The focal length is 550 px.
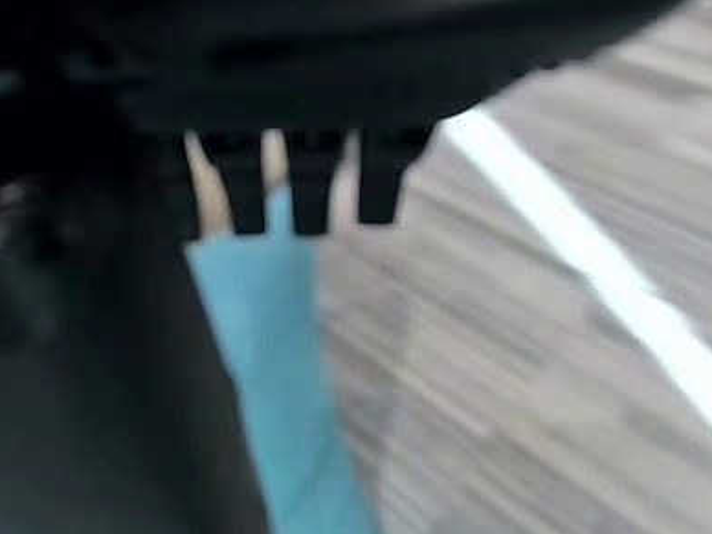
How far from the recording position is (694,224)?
1.879 feet

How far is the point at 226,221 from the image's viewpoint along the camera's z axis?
0.371 metres

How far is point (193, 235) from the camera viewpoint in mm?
104

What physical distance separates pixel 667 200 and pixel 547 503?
12.49 inches

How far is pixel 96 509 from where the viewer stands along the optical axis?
0.257 ft

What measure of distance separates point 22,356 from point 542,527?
541 mm

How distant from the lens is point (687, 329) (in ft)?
1.785

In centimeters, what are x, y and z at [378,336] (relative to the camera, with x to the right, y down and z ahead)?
(2.4, 7.6, 62.3)

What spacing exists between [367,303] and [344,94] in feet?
1.901

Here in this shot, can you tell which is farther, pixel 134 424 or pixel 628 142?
pixel 628 142

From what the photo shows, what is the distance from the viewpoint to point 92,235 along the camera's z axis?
0.208 ft

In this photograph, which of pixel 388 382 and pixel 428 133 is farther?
pixel 388 382

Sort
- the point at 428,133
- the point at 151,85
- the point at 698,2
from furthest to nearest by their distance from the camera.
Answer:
the point at 698,2, the point at 428,133, the point at 151,85

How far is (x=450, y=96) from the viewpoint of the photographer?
0.066m

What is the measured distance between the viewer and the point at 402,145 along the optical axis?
10.9 centimetres

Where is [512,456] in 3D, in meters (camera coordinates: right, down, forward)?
(0.144, 0.175, 0.545)

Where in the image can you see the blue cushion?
[285,400]

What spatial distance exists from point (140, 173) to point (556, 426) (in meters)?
0.544
